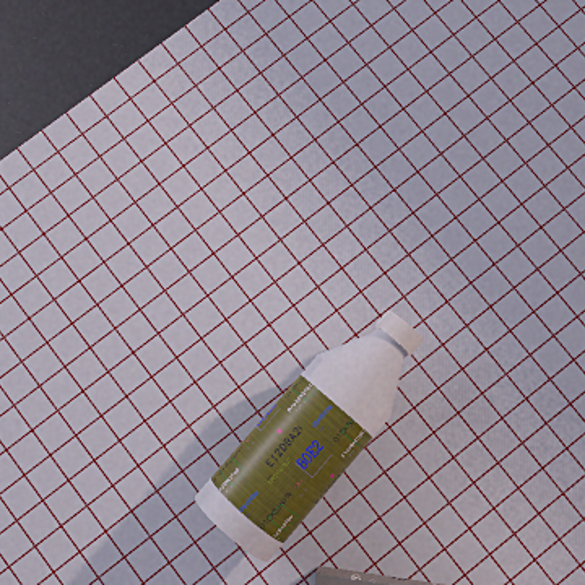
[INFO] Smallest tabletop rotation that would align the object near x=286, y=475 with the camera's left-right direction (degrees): 49
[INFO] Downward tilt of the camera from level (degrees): 80
